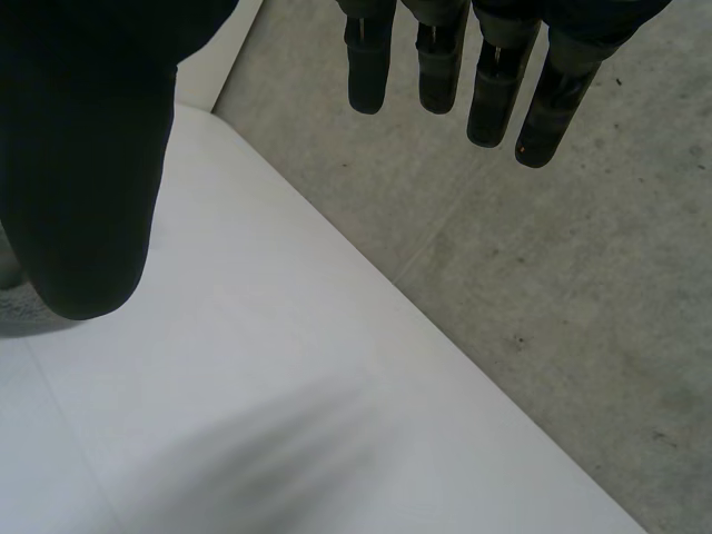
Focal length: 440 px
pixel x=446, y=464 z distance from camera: 44.5 cm
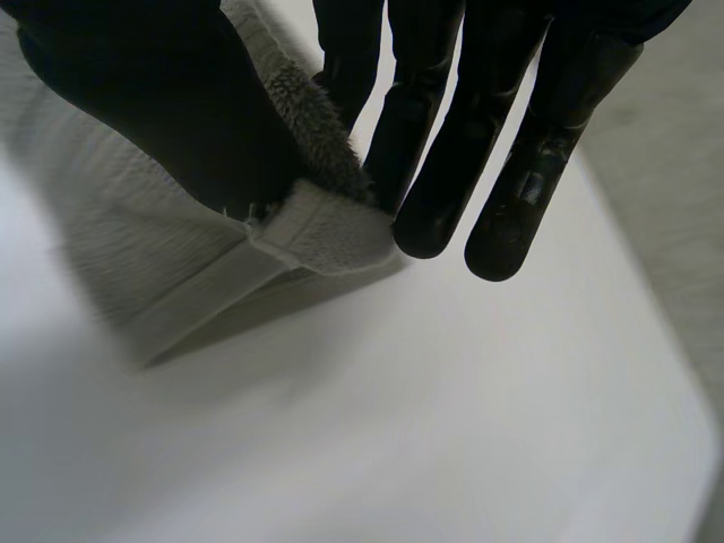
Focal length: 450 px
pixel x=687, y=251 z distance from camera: 56.7 cm
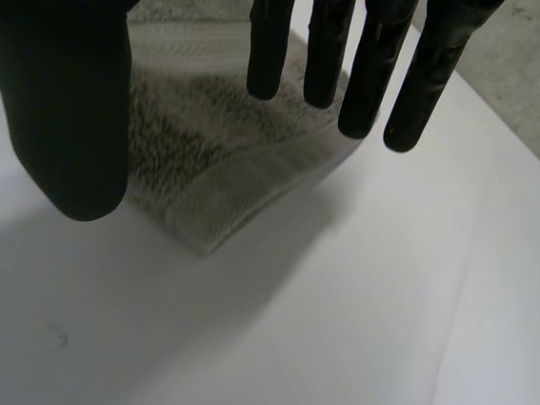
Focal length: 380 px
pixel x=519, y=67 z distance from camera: 55.0 cm
